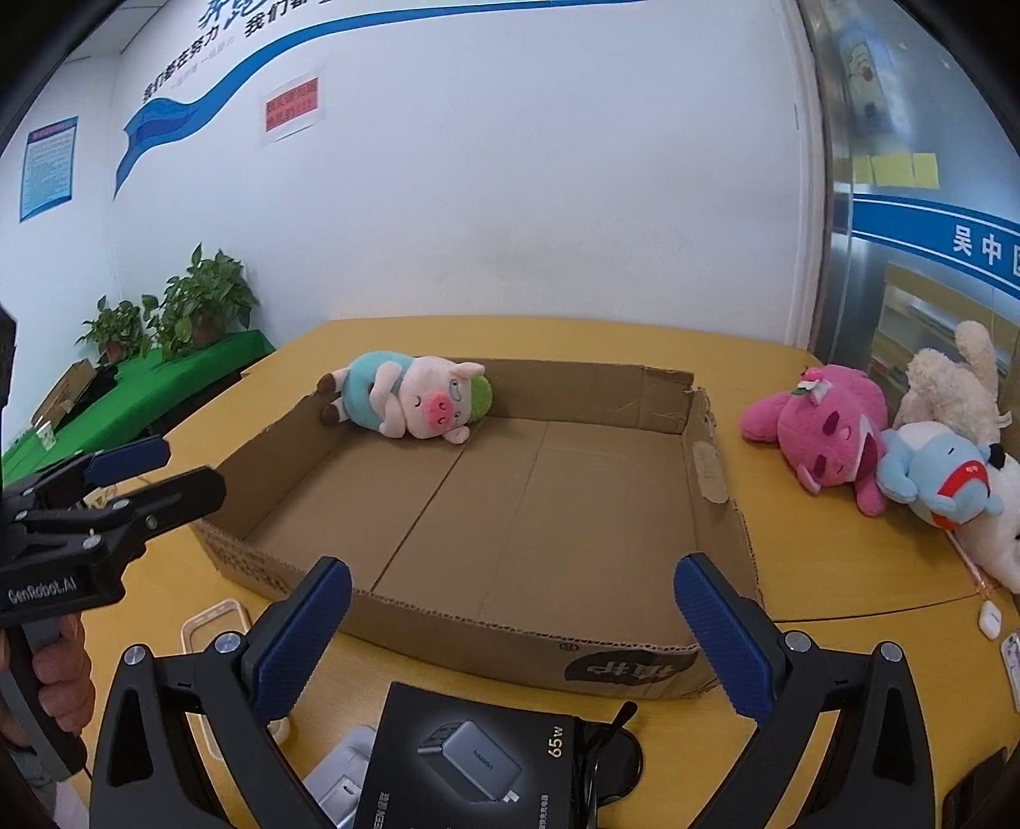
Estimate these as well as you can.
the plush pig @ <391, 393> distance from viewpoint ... 16.8 inches
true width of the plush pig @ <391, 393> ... 3.8 inches
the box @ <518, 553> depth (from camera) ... 12.4 inches
